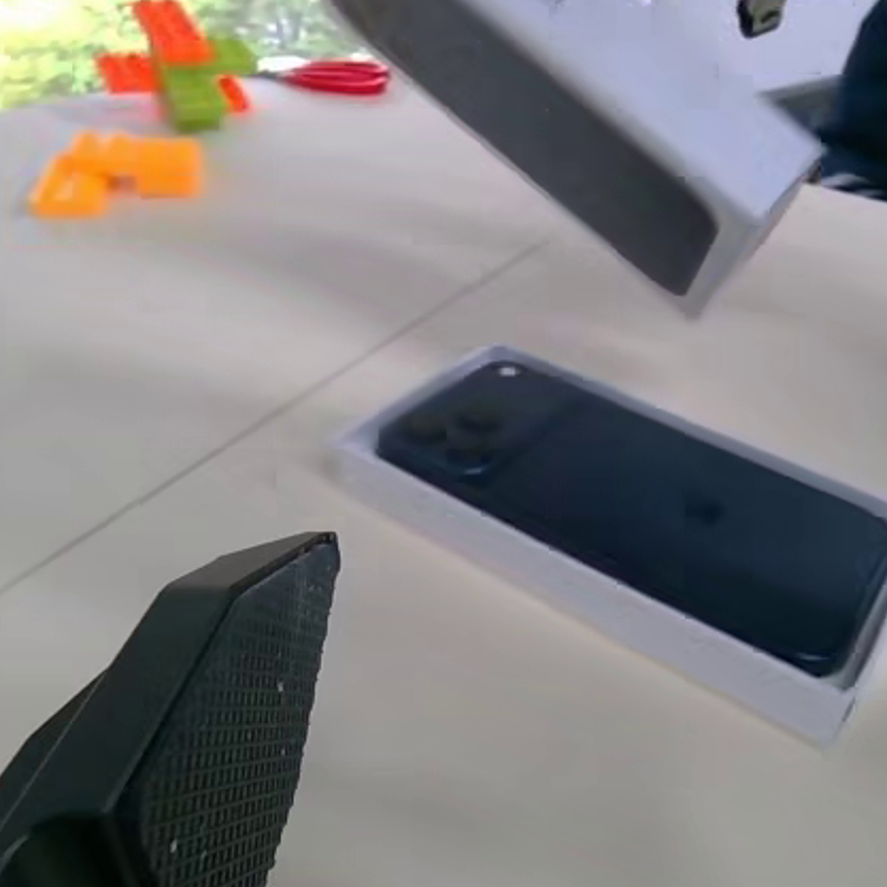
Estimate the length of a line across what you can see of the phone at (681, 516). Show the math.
Actual size: about 15.4 cm
Edge pixels: (430, 397), (872, 607)
Apparent size = sqrt((872 - 430)^2 + (607 - 397)^2) = 489 px
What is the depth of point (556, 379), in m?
0.30
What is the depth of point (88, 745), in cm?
6.1
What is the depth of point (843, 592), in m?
0.23
